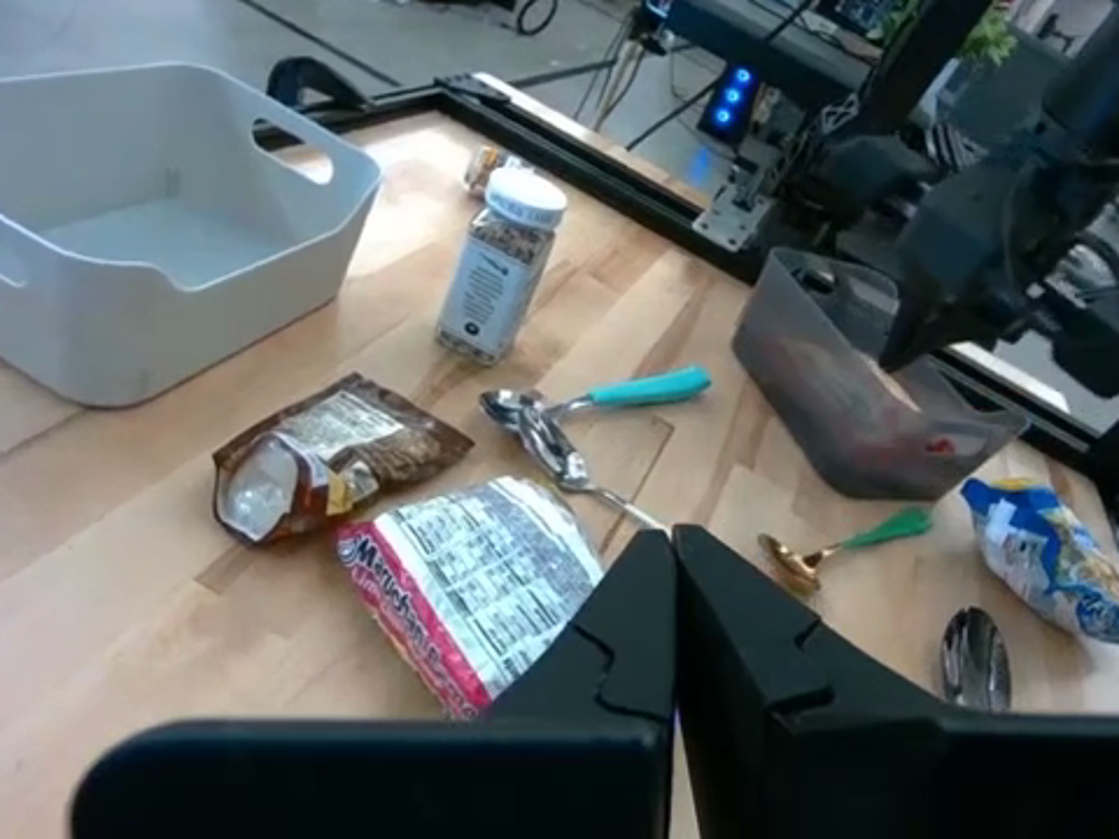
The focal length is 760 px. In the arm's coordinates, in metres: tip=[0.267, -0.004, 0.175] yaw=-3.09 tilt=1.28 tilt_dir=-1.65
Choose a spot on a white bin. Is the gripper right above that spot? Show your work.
White bin: pixel (110, 241)
Going straight down, the gripper lands: below the image
Error right in the image: about -0.219 m
Error up in the image: about 0.310 m
Image right, in the arm's axes = (cos(yaw), sin(yaw)) = (cos(-3.09), sin(-3.09)) = (-0.999, -0.052)
Image up, in the arm's axes = (-sin(yaw), cos(yaw)) = (0.052, -0.999)
Move = error right * image right + error up * image up = -0.219 * (-0.999, -0.052) + 0.310 * (0.052, -0.999) = (0.235, -0.298) m
Target = tip + move = (0.267, -0.004) + (0.235, -0.298) = (0.502, -0.302) m
Distance to move = sqrt(0.235^2 + (-0.298)^2) = 0.380 m
Lined up (within 0.02 m)? 0.380 >= 0.02, so no
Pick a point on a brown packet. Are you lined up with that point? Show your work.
Brown packet: pixel (353, 443)
Going straight down, the gripper lands: below the image
Error right in the image: about -0.060 m
Error up in the image: about 0.197 m
Image right, in the arm's axes = (cos(yaw), sin(yaw)) = (cos(-3.09), sin(-3.09)) = (-0.999, -0.052)
Image up, in the arm's axes = (-sin(yaw), cos(yaw)) = (0.052, -0.999)
Move = error right * image right + error up * image up = -0.060 * (-0.999, -0.052) + 0.197 * (0.052, -0.999) = (0.070, -0.194) m
Target = tip + move = (0.267, -0.004) + (0.070, -0.194) = (0.337, -0.198) m
Distance to move = sqrt(0.070^2 + (-0.194)^2) = 0.206 m
Lined up (within 0.02 m)? 0.206 >= 0.02, so no
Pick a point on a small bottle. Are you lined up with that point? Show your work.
Small bottle: pixel (509, 234)
Going straight down, the gripper lands: below the image
Error right in the image: about -0.019 m
Error up in the image: about 0.312 m
Image right, in the arm's axes = (cos(yaw), sin(yaw)) = (cos(-3.09), sin(-3.09)) = (-0.999, -0.052)
Image up, in the arm's axes = (-sin(yaw), cos(yaw)) = (0.052, -0.999)
Move = error right * image right + error up * image up = -0.019 * (-0.999, -0.052) + 0.312 * (0.052, -0.999) = (0.035, -0.311) m
Target = tip + move = (0.267, -0.004) + (0.035, -0.311) = (0.302, -0.315) m
Distance to move = sqrt(0.035^2 + (-0.311)^2) = 0.313 m
Lined up (within 0.02 m)? 0.313 >= 0.02, so no
